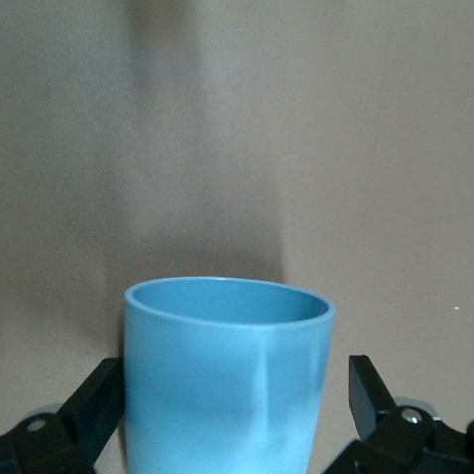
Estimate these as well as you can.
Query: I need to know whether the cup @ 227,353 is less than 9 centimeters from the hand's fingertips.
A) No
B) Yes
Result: B
